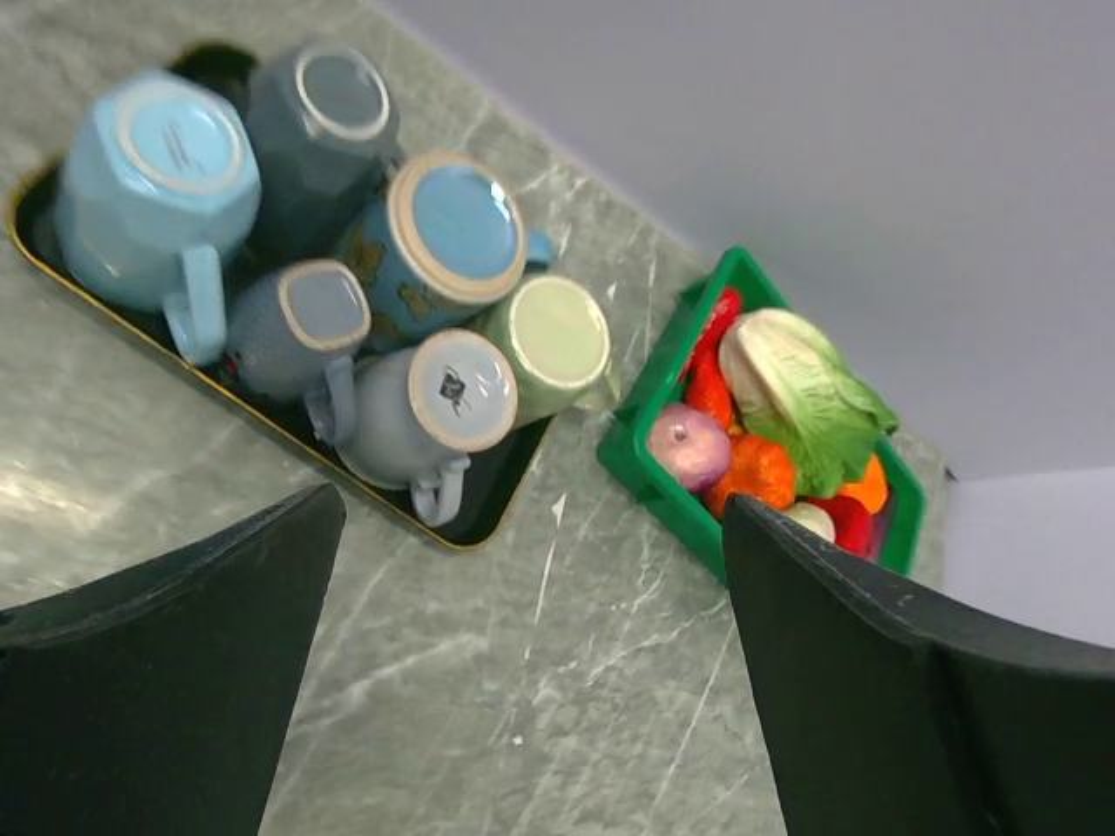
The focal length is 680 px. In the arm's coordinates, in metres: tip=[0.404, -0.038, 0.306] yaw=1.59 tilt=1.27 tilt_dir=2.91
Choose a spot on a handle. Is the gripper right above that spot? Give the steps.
Handle: pixel (192, 309)
Spot straight below the gripper: (216, 573)
Error right in the picture ≈ -0.044 m
Error up in the picture ≈ 0.115 m
Picture right, in the arm's axes = (cos(yaw), sin(yaw)) = (cos(1.59), sin(1.59)) = (-0.019, 1.000)
Picture up, in the arm's axes = (-sin(yaw), cos(yaw)) = (-1.000, -0.019)
Move = error right × picture right + error up × picture up = -0.044 × (-0.019, 1.000) + 0.115 × (-1.000, -0.019) = (-0.114, -0.046) m
Goal = tip + move = (0.404, -0.038) + (-0.114, -0.046) = (0.290, -0.084) m
Distance to move = √((-0.114)² + (-0.046)²) = 0.123 m
Lined up (within 0.02 m)? 0.123 ≥ 0.02, so no
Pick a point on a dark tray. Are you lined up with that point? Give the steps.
Dark tray: pixel (222, 68)
Spot straight below the gripper: (216, 573)
Error right in the picture ≈ -0.044 m
Error up in the picture ≈ 0.298 m
Picture right, in the arm's axes = (cos(yaw), sin(yaw)) = (cos(1.59), sin(1.59)) = (-0.019, 1.000)
Picture up, in the arm's axes = (-sin(yaw), cos(yaw)) = (-1.000, -0.019)
Move = error right × picture right + error up × picture up = -0.044 × (-0.019, 1.000) + 0.298 × (-1.000, -0.019) = (-0.297, -0.050) m
Goal = tip + move = (0.404, -0.038) + (-0.297, -0.050) = (0.107, -0.088) m
Distance to move = √((-0.297)² + (-0.050)²) = 0.301 m
Lined up (within 0.02 m)? 0.301 ≥ 0.02, so no
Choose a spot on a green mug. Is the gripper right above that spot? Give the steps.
Green mug: pixel (547, 326)
Spot straight below the gripper: (216, 573)
Error right in the picture ≈ 0.141 m
Error up in the picture ≈ 0.148 m
Picture right, in the arm's axes = (cos(yaw), sin(yaw)) = (cos(1.59), sin(1.59)) = (-0.019, 1.000)
Picture up, in the arm's axes = (-sin(yaw), cos(yaw)) = (-1.000, -0.019)
Move = error right × picture right + error up × picture up = 0.141 × (-0.019, 1.000) + 0.148 × (-1.000, -0.019) = (-0.151, 0.138) m
Goal = tip + move = (0.404, -0.038) + (-0.151, 0.138) = (0.253, 0.100) m
Distance to move = √((-0.151)² + 0.138²) = 0.205 m
Lined up (within 0.02 m)? 0.205 ≥ 0.02, so no
